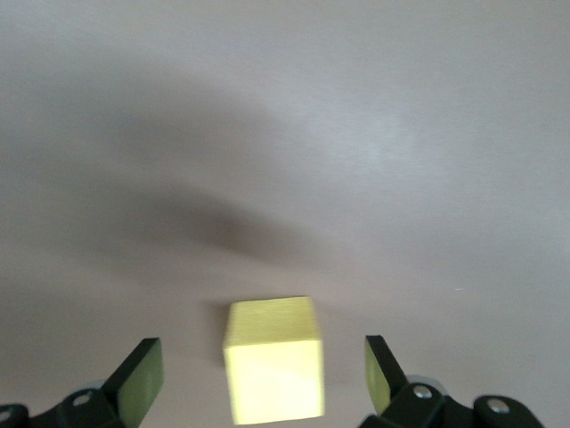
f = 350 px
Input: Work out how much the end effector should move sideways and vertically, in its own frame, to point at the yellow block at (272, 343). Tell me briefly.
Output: Move 0.1 cm to the right and 3.3 cm down.
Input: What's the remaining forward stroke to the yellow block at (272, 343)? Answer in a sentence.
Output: In the pointing direction, the distance still to close between the jaws and the yellow block at (272, 343) is 6.1 cm.
